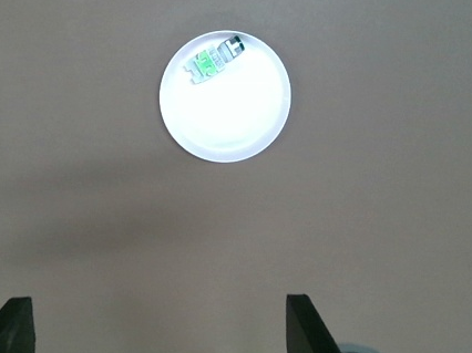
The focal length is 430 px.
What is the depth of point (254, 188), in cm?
64.1
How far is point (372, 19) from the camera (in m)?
0.60
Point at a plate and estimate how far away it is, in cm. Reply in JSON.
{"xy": [224, 118], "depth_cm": 62.1}
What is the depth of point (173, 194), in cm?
64.3
